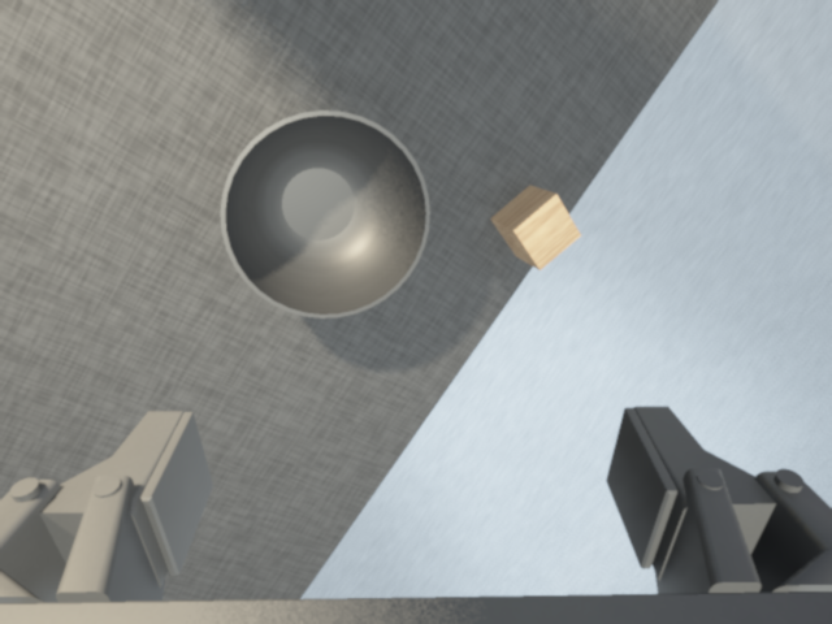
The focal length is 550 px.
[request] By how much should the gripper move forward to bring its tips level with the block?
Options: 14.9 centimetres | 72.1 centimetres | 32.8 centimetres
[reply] 32.8 centimetres
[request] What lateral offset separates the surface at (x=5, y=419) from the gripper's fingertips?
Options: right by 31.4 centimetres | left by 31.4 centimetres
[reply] left by 31.4 centimetres
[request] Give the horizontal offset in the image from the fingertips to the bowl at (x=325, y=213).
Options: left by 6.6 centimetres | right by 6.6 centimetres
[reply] left by 6.6 centimetres
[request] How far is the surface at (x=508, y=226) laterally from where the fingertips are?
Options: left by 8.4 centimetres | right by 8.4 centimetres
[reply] right by 8.4 centimetres
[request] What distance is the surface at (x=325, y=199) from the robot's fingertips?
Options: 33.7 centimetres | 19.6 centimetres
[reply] 33.7 centimetres
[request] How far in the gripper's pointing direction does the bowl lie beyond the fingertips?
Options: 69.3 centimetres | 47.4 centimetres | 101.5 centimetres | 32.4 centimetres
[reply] 32.4 centimetres
